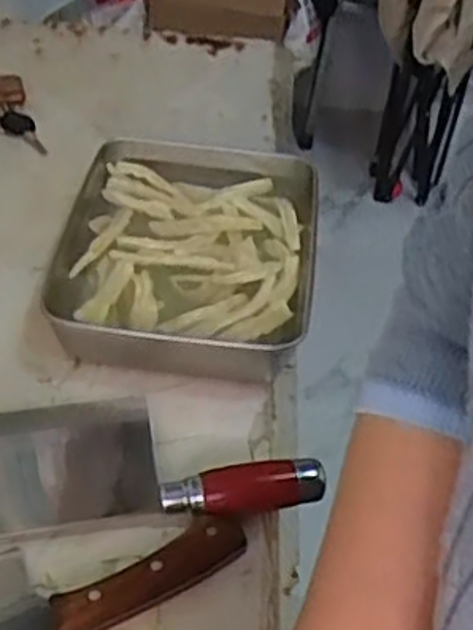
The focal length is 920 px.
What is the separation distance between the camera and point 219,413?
636 mm

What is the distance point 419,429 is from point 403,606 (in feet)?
0.229

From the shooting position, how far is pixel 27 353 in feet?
2.192

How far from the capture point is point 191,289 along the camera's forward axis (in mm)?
687

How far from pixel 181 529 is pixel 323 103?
163.7cm

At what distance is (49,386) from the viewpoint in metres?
0.640

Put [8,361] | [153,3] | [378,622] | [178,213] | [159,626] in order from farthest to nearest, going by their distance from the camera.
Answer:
1. [153,3]
2. [178,213]
3. [8,361]
4. [159,626]
5. [378,622]

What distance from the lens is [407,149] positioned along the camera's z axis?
1981mm

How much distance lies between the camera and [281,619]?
0.508 m

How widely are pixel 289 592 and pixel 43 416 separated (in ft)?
0.662

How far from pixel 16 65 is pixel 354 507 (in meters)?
0.745

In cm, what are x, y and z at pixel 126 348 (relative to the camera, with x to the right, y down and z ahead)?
(-7.8, 2.4, 64.6)

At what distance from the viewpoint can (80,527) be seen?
547mm

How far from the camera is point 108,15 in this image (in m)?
1.879

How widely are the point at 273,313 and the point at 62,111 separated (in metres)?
0.398

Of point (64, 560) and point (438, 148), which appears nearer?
point (64, 560)

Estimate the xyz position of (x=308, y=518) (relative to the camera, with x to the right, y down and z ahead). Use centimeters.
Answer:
(4.5, 12.8, 57.1)

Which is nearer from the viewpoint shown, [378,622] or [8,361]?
[378,622]

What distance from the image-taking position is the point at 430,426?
1.188ft

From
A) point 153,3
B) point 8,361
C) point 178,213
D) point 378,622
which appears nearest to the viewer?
point 378,622

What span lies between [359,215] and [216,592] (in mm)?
1604

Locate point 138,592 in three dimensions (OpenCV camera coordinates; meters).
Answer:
(-0.054, 0.154, 0.499)

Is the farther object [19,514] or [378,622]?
[19,514]
